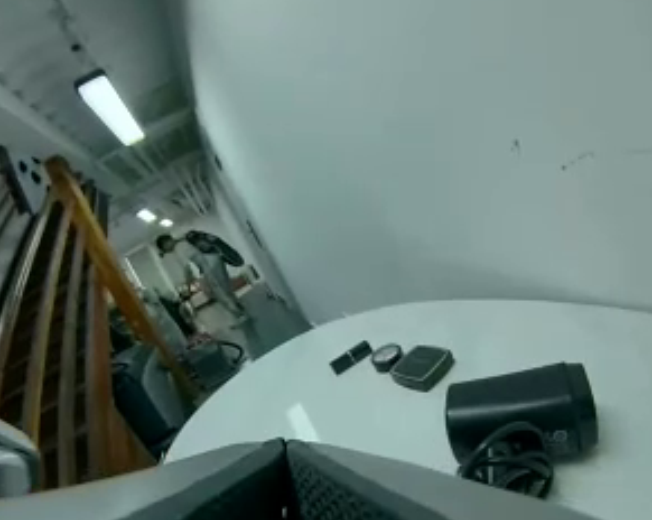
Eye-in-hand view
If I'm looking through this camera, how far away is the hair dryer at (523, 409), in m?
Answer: 0.230 meters
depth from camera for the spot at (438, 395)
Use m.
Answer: 0.394 meters
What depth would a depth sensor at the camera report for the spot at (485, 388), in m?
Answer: 0.264 meters
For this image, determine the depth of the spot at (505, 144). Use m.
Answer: 0.404 meters
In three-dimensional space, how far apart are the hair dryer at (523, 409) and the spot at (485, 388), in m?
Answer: 0.039 meters
